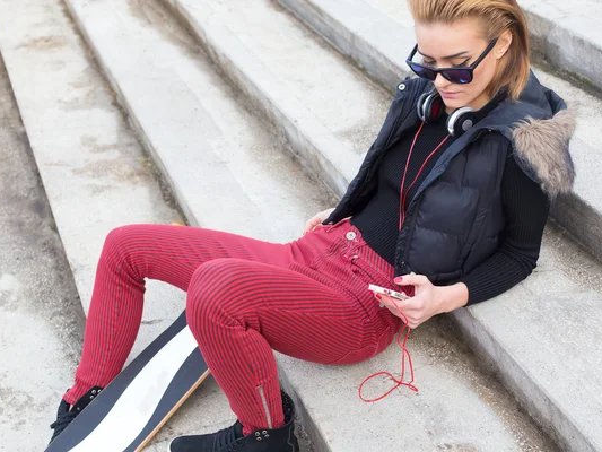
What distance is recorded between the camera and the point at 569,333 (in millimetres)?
2138

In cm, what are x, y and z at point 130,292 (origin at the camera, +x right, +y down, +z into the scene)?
(-53, 20, 243)

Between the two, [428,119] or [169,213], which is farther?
[169,213]

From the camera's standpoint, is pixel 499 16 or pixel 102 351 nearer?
pixel 499 16

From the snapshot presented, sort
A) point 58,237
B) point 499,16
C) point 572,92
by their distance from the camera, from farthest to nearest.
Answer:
1. point 58,237
2. point 572,92
3. point 499,16

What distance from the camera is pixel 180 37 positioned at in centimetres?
475

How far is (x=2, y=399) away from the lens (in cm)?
273

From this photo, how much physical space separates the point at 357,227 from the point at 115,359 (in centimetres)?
86

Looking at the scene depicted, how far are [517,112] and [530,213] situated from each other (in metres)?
0.27

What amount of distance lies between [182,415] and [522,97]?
1404mm

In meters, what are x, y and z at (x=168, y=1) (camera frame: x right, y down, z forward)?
(-0.85, -1.44, 5.06)

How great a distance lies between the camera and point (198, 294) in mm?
1991

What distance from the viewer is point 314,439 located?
2261 millimetres

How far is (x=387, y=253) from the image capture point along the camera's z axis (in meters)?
2.29

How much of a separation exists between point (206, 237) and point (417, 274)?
2.13 ft

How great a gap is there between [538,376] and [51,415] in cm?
161

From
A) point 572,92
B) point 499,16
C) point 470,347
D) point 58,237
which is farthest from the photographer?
point 58,237

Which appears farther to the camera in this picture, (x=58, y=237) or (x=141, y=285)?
(x=58, y=237)

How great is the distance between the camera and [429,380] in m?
2.28

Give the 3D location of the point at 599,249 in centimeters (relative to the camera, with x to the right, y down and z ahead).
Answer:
(91, 7, 239)

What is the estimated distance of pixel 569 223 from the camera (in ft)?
8.18

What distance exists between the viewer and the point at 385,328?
88.0 inches

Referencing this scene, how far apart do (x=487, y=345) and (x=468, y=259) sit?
281mm
